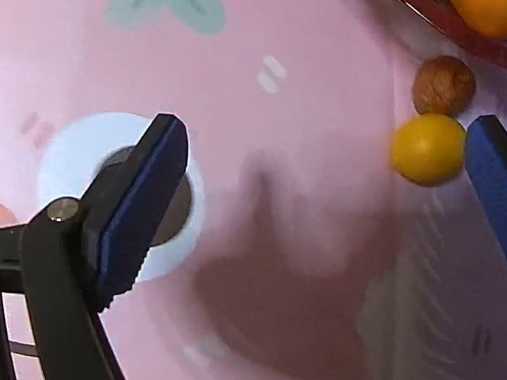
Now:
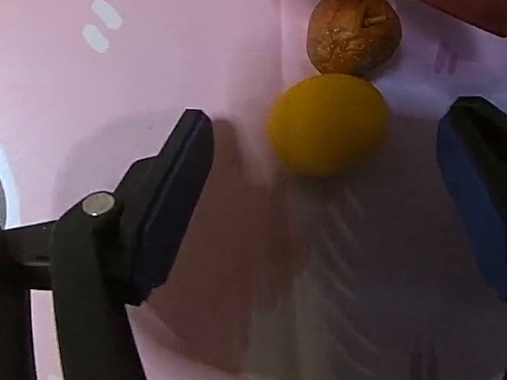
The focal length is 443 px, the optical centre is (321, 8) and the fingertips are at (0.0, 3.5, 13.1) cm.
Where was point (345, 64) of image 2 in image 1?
[441, 108]
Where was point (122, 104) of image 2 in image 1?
[287, 132]
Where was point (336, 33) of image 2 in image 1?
[436, 87]
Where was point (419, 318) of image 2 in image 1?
[481, 298]
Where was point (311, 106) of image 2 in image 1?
[417, 137]
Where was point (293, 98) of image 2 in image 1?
[404, 131]
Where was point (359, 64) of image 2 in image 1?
[450, 108]
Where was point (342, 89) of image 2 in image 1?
[440, 125]
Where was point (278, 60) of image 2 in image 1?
[391, 104]
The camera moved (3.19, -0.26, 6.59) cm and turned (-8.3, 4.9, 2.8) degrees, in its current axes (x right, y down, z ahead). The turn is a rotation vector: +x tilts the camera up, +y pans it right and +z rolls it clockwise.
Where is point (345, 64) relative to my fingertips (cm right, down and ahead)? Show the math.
In image 1: (441, 108)
Lens distortion: too large to triangulate
Depth ≈ 13.6 cm
Right of the camera = (x - centre x) × depth / focal length = (345 - 321) × 13.6 / 443 = 0.7 cm
Down from the camera = (y - centre y) × depth / focal length = (64 - 8) × 13.6 / 443 = 1.7 cm
From the fingertips = (right, down, depth) - fingertips = (0.7, 1.7, 13.6) - (0.0, 3.5, 13.1) = (0.7, -1.8, 0.5) cm
Is that point where the fingertips would close? maybe
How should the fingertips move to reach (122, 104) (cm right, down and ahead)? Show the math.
In image 1: (287, 132)
Lens distortion: too large to triangulate
Depth ≈ 12.2 cm
Right of the camera ≈ -6.0 cm
Down from the camera ≈ 2.9 cm
From the fingertips = (right, down, depth) - fingertips = (-6.0, 2.9, 12.2) - (0.0, 3.5, 13.1) = (-6.0, -0.6, -0.9) cm
Is that point where the fingertips would close? no
